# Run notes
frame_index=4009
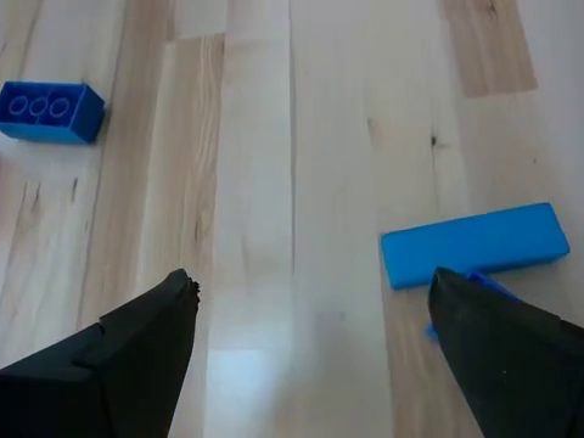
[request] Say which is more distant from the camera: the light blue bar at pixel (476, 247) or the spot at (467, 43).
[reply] spot at (467, 43)
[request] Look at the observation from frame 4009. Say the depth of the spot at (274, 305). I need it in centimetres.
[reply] 19.7
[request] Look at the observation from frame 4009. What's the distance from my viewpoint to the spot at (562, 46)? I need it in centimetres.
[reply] 22.1
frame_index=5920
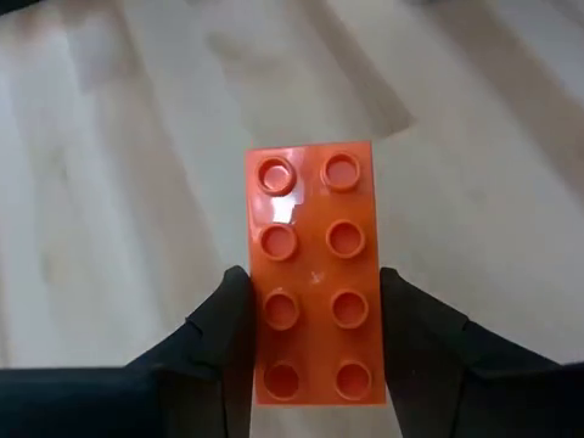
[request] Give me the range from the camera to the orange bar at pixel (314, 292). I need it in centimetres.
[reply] 9.6
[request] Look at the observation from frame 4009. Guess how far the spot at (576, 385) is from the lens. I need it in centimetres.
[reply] 6.2
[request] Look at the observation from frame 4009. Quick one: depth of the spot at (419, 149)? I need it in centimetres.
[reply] 21.4
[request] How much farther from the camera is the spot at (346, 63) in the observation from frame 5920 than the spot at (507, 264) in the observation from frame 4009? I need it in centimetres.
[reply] 6.6
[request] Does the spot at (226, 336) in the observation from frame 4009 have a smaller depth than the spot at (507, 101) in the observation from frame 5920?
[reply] yes
